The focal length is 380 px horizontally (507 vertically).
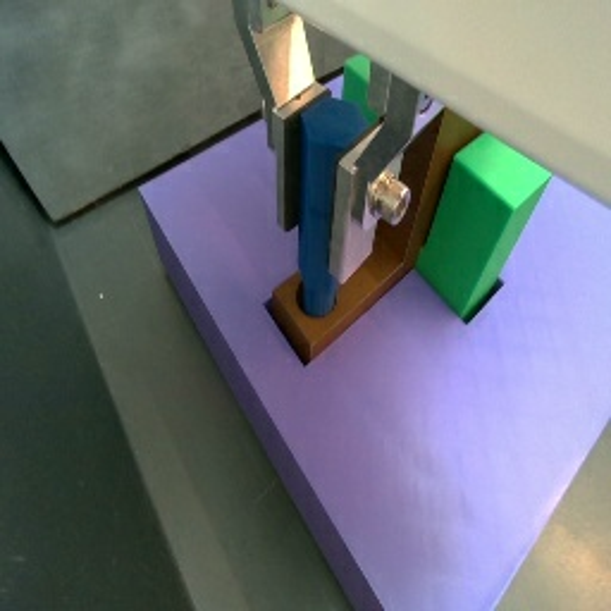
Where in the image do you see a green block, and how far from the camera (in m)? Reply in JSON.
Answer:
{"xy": [485, 220], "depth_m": 0.155}

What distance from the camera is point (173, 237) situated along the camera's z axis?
0.207 metres

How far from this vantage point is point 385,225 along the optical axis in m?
0.186

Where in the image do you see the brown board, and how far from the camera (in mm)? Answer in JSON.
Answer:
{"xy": [361, 306], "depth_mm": 180}

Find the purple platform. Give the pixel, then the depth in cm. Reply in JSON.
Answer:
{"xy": [433, 454], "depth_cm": 15.5}

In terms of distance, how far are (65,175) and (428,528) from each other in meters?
0.296

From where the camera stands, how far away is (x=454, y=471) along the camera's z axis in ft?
0.500

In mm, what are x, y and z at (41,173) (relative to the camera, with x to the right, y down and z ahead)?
(-188, -74, 271)

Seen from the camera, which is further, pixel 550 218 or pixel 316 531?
pixel 550 218

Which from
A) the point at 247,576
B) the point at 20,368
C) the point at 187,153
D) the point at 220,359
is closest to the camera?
the point at 20,368

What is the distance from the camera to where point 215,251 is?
20.3cm

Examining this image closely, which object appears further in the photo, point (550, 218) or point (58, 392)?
point (550, 218)

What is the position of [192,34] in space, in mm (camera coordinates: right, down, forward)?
(-89, -171, 309)

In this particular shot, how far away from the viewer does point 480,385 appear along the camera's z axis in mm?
170

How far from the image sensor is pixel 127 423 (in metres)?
0.215

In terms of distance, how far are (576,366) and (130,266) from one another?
272mm

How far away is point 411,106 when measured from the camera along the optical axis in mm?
95

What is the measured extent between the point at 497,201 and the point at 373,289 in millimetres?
60

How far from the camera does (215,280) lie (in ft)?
0.636
